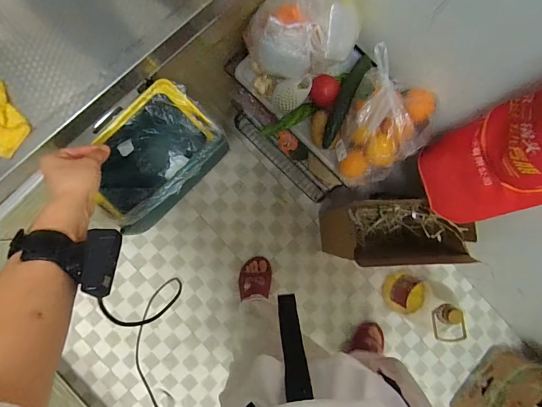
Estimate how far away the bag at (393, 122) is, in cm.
71.9
